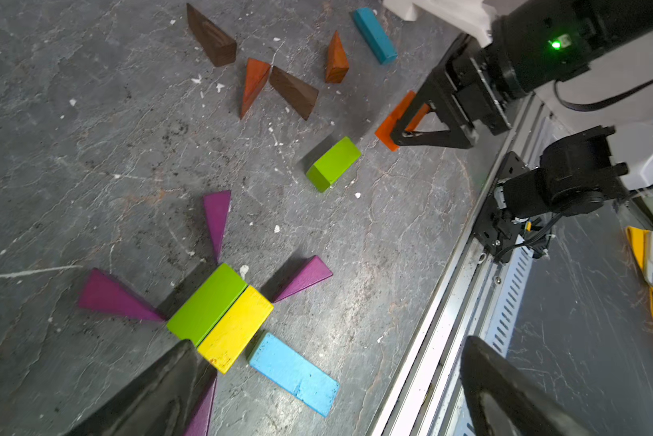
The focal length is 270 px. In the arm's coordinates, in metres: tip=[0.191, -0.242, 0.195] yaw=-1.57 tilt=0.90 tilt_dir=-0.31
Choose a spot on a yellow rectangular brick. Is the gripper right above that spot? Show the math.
Yellow rectangular brick: at (236, 328)
Spot straight below the gripper: (259, 332)
Offset right in the picture ≈ -0.023 m
Offset up in the picture ≈ 0.004 m
Picture right, in the arm's axes = (cos(yaw), sin(yaw)) = (cos(-1.57), sin(-1.57)) = (0.001, -1.000)
Picture up, in the arm's axes = (-sin(yaw), cos(yaw)) = (1.000, 0.001)
Move = offset right · picture right + offset up · picture up = -0.023 · (0.001, -1.000) + 0.004 · (1.000, 0.001) = (0.004, 0.023) m
New position = tip + move = (0.191, -0.242) + (0.004, 0.023) = (0.195, -0.219) m
Length of the move = √(0.004² + 0.023²) = 0.023 m
Lined up (within 0.02 m)? 0.023 ≥ 0.02, so no
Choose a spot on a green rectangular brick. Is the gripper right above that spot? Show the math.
Green rectangular brick: at (208, 304)
Spot straight below the gripper: (259, 332)
Offset right in the picture ≈ -0.047 m
Offset up in the picture ≈ 0.021 m
Picture right, in the arm's axes = (cos(yaw), sin(yaw)) = (cos(-1.57), sin(-1.57)) = (0.001, -1.000)
Picture up, in the arm's axes = (-sin(yaw), cos(yaw)) = (1.000, 0.001)
Move = offset right · picture right + offset up · picture up = -0.047 · (0.001, -1.000) + 0.021 · (1.000, 0.001) = (0.021, 0.047) m
New position = tip + move = (0.191, -0.242) + (0.021, 0.047) = (0.212, -0.195) m
Length of the move = √(0.021² + 0.047²) = 0.051 m
Lined up (within 0.02 m)? 0.051 ≥ 0.02, so no
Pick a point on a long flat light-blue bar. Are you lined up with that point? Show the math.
Long flat light-blue bar: at (294, 372)
Spot straight below the gripper: (259, 332)
Offset right in the picture ≈ 0.032 m
Offset up in the picture ≈ -0.031 m
Picture right, in the arm's axes = (cos(yaw), sin(yaw)) = (cos(-1.57), sin(-1.57)) = (0.001, -1.000)
Picture up, in the arm's axes = (-sin(yaw), cos(yaw)) = (1.000, 0.001)
Move = offset right · picture right + offset up · picture up = 0.032 · (0.001, -1.000) + (-0.031) · (1.000, 0.001) = (-0.031, -0.032) m
New position = tip + move = (0.191, -0.242) + (-0.031, -0.032) = (0.160, -0.274) m
Length of the move = √((-0.031)² + (-0.032)²) = 0.045 m
Lined up (within 0.02 m)? 0.045 ≥ 0.02, so no
